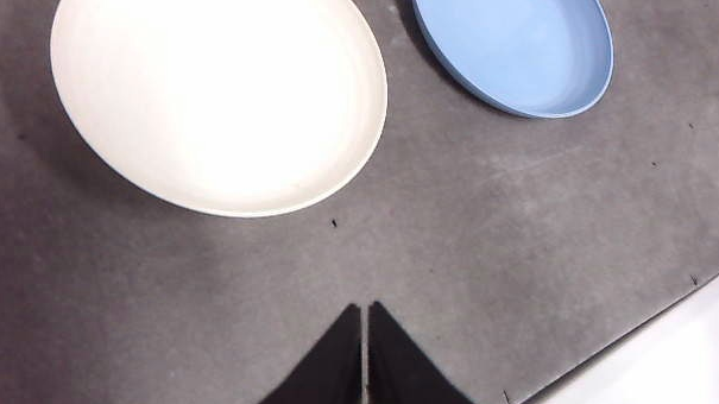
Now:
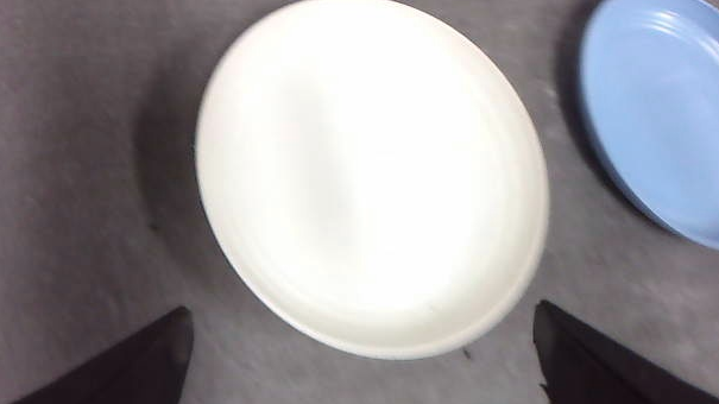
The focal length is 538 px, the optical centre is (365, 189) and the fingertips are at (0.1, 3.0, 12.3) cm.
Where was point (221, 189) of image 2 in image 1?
[79, 94]
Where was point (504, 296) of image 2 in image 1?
[357, 165]
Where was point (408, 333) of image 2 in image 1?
[273, 201]
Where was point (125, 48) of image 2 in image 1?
out of view
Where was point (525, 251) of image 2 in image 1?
[373, 130]
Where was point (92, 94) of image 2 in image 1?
out of view
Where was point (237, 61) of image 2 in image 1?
out of view
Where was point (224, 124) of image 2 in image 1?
[77, 39]
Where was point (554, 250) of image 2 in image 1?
[406, 135]
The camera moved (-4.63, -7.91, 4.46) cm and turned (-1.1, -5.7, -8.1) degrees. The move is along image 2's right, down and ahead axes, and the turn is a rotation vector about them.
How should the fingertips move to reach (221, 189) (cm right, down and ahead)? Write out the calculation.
Same point in image 1: (79, 94)
Lens distortion: small
Corrected for the turn = (79, 94) rotated by (1.1, 5.7, 8.1) degrees = (159, 54)
Disparity in y = 54 - 189 = -135 px
Pixels from centre = 54 - 189 = -135 px
Depth = (focal length * move down - pixels from centre * move ahead) / disparity = (538 * (-7.91) - (-135) * 4.46) / (-135) = (-4255.58 - (-602.1)) / (-135) = -3653.48 / (-135) = 27.1 cm
Right of the camera = (x - centre x) * depth / focal length = (221 - 365) * 27.1 / 538 = -7.3 cm
Down from the camera = (y - centre y) * depth / focal length = (189 - 189) * 27.1 / 538 = 0.0 cm
Offset = (right, down, depth) - fingertips = (-7.3, 0.0, 27.1) - (0.1, 3.0, 12.3) = (-7.4, -3.0, 14.8) cm
Between the fingers? no
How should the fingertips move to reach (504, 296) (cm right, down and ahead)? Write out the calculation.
Same point in image 1: (357, 165)
Lens distortion: small
Corrected for the turn = (357, 165) rotated by (1.1, 5.7, 8.1) degrees = (415, 157)
Disparity in y = 157 - 296 = -139 px
Pixels from centre = 157 - 189 = -32 px
Depth = (focal length * move down - pixels from centre * move ahead) / disparity = (538 * (-7.91) - (-32) * 4.46) / (-139) = (-4255.58 - (-142.72)) / (-139) = -4112.86 / (-139) = 29.6 cm
Right of the camera = (x - centre x) * depth / focal length = (504 - 365) * 29.6 / 538 = 7.6 cm
Down from the camera = (y - centre y) * depth / focal length = (296 - 189) * 29.6 / 538 = 5.9 cm
Offset = (right, down, depth) - fingertips = (7.6, 5.9, 29.6) - (0.1, 3.0, 12.3) = (7.5, 2.9, 17.3) cm
Between the fingers? no
